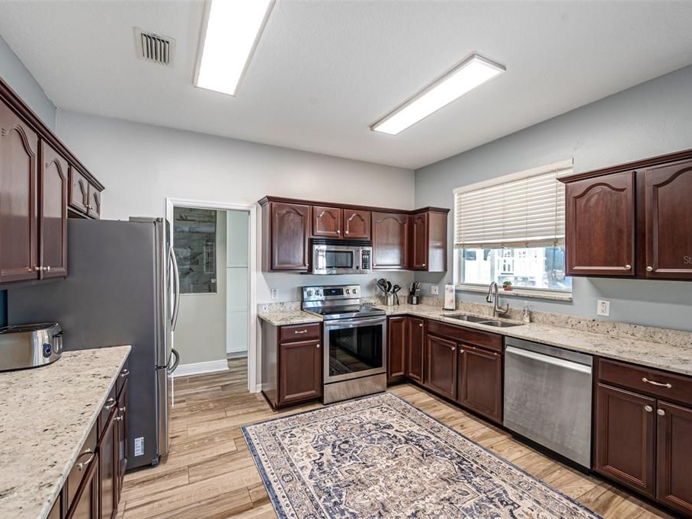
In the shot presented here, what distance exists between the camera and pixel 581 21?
76.4 inches

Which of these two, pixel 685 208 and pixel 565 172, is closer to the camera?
pixel 685 208

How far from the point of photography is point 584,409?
7.72 ft

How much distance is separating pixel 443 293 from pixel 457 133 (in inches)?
78.2

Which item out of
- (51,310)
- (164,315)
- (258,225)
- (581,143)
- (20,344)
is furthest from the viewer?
(258,225)

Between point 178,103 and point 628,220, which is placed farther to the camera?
point 178,103

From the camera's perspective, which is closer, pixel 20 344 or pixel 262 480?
pixel 20 344

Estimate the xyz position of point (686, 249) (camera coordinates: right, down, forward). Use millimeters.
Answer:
(2152, -63, 2130)

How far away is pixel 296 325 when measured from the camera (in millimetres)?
3285

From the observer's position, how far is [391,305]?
4.43 meters

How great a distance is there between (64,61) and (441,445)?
405cm

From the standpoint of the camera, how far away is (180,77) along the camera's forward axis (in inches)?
96.2

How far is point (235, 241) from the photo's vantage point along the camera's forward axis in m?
4.99

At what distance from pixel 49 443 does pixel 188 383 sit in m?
3.19

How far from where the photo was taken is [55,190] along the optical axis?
186 cm

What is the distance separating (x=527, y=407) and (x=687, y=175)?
6.42ft

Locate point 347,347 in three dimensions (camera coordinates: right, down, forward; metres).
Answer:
(0.01, 0.96, 3.57)

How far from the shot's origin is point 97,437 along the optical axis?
4.75 ft

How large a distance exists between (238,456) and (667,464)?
2819mm

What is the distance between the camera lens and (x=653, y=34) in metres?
2.06

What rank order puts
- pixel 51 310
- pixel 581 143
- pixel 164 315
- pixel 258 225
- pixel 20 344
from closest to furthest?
1. pixel 20 344
2. pixel 51 310
3. pixel 164 315
4. pixel 581 143
5. pixel 258 225

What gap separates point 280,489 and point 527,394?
2050 mm

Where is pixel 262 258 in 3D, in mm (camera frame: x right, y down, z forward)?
(-978, -9, 3765)
